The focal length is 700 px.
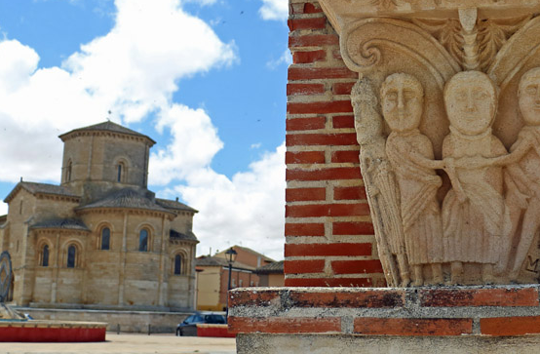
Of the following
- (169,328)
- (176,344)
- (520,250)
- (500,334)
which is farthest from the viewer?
(169,328)

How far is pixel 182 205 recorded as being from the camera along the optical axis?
47096 millimetres

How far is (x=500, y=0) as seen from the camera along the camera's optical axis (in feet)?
9.19

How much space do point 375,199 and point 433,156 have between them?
1.01ft

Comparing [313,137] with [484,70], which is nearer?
[484,70]

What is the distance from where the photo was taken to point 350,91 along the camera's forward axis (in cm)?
344

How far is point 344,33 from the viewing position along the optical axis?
3.06 meters

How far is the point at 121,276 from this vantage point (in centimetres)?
4174

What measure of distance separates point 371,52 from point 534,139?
79 centimetres

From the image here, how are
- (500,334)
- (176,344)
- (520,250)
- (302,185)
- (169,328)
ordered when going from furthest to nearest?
1. (169,328)
2. (176,344)
3. (302,185)
4. (520,250)
5. (500,334)

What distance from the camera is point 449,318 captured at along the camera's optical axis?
2207 millimetres

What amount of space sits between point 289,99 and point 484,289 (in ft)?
5.57

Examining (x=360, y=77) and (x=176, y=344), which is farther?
(x=176, y=344)

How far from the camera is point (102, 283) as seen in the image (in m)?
41.8

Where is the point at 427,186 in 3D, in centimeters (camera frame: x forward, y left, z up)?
(291, -66, -4)

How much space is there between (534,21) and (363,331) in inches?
59.4

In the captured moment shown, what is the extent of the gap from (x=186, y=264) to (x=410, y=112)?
42.5 metres

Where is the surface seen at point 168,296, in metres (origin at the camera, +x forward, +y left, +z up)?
(43.40, 5.90, -7.02)

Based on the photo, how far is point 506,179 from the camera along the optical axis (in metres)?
2.86

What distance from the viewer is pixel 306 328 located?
2309 millimetres

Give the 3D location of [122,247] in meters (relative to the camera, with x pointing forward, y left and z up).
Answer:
(41.99, 8.31, -3.93)

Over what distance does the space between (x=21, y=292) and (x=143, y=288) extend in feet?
20.9

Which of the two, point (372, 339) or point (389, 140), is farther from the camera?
point (389, 140)
